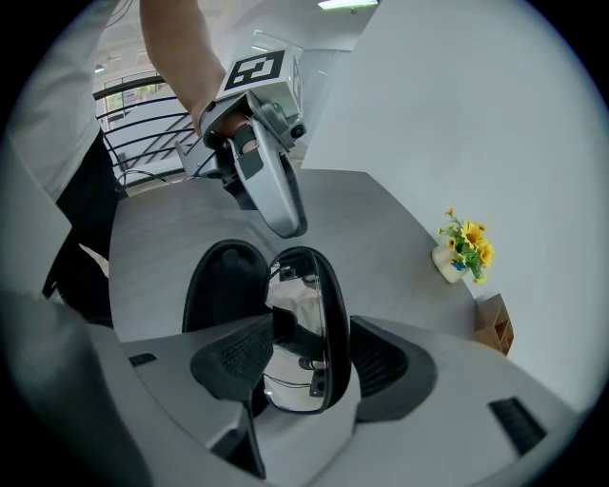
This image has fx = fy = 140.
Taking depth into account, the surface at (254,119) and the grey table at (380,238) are 32.5 centimetres apart.
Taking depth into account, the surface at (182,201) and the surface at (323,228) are 24.9 centimetres apart.
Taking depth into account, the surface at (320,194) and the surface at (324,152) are 56.7 centimetres apart.
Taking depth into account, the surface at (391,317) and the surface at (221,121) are 34.3 centimetres apart.
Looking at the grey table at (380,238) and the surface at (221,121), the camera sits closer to the surface at (221,121).
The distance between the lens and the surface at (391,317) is 20.3 centimetres.
